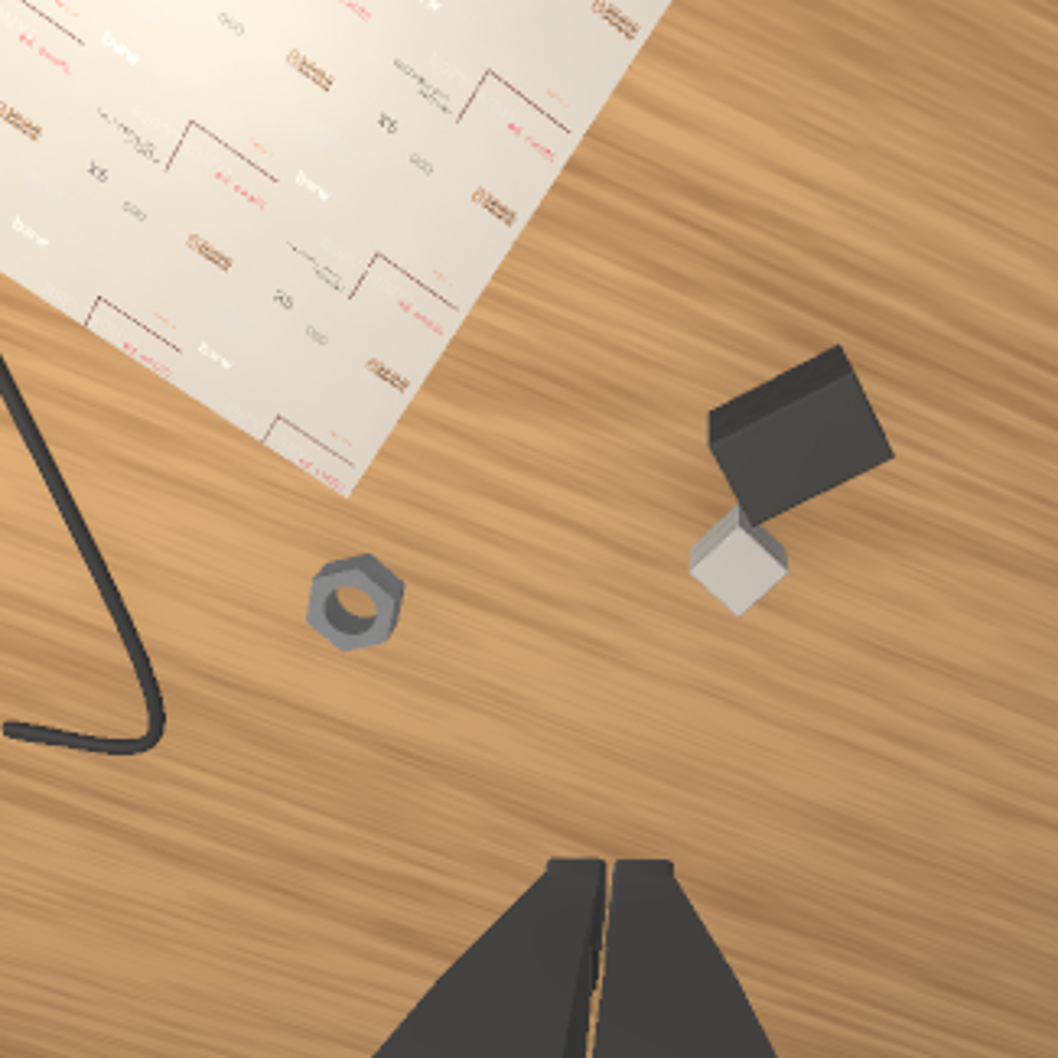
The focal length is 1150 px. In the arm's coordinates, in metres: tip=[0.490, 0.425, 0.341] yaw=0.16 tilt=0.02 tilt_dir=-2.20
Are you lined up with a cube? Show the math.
Cube: pixel (737, 561)
Spot straight below the gripper: (673, 396)
Gap right in the picture ≈ 0.025 m
Gap up in the picture ≈ -0.056 m
Picture right, in the arm's axes = (cos(yaw), sin(yaw)) = (cos(0.16), sin(0.16)) = (0.987, 0.159)
Picture up, in the arm's axes = (-sin(yaw), cos(yaw)) = (-0.159, 0.987)
Move = gap right * picture right + gap up * picture up = 0.025 * (0.987, 0.159) + (-0.056) * (-0.159, 0.987) = (0.034, -0.051) m
Target = tip + move = (0.490, 0.425) + (0.034, -0.051) = (0.524, 0.374) m
Length of the move = sqrt(0.034^2 + (-0.051)^2) = 0.061 m
Lined up (within 0.02 m)? 0.061 >= 0.02, so no
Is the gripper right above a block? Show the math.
Block: pixel (795, 437)
Spot straight below the gripper: (673, 396)
Gap right in the picture ≈ 0.042 m
Gap up in the picture ≈ -0.002 m
Picture right, in the arm's axes = (cos(yaw), sin(yaw)) = (cos(0.16), sin(0.16)) = (0.987, 0.159)
Picture up, in the arm's axes = (-sin(yaw), cos(yaw)) = (-0.159, 0.987)
Move = gap right * picture right + gap up * picture up = 0.042 * (0.987, 0.159) + (-0.002) * (-0.159, 0.987) = (0.042, 0.005) m
Target = tip + move = (0.490, 0.425) + (0.042, 0.005) = (0.532, 0.430) m
Length of the move = sqrt(0.042^2 + 0.005^2) = 0.042 m
Lined up (within 0.02 m)? 0.042 >= 0.02, so no
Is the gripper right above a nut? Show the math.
Nut: pixel (343, 620)
Spot straight below the gripper: (673, 396)
Gap right in the picture ≈ -0.129 m
Gap up in the picture ≈ -0.092 m
Picture right, in the arm's axes = (cos(yaw), sin(yaw)) = (cos(0.16), sin(0.16)) = (0.987, 0.159)
Picture up, in the arm's axes = (-sin(yaw), cos(yaw)) = (-0.159, 0.987)
Move = gap right * picture right + gap up * picture up = -0.129 * (0.987, 0.159) + (-0.092) * (-0.159, 0.987) = (-0.113, -0.111) m
Target = tip + move = (0.490, 0.425) + (-0.113, -0.111) = (0.377, 0.314) m
Length of the move = sqrt((-0.113)^2 + (-0.111)^2) = 0.158 m
Lined up (within 0.02 m)? 0.158 >= 0.02, so no
